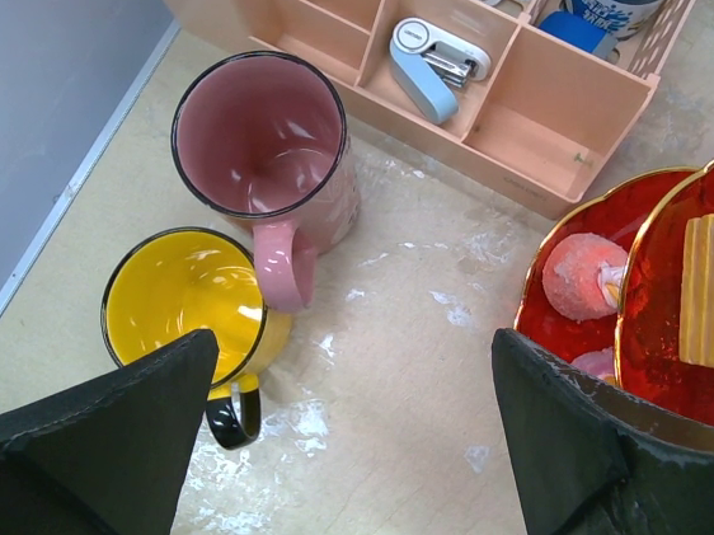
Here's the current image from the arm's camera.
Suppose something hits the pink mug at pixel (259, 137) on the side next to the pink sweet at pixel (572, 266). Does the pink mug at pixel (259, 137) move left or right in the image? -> Left
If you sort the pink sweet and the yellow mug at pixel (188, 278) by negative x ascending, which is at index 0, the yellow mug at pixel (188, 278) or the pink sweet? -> The pink sweet
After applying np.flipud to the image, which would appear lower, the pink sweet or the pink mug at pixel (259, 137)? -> The pink mug
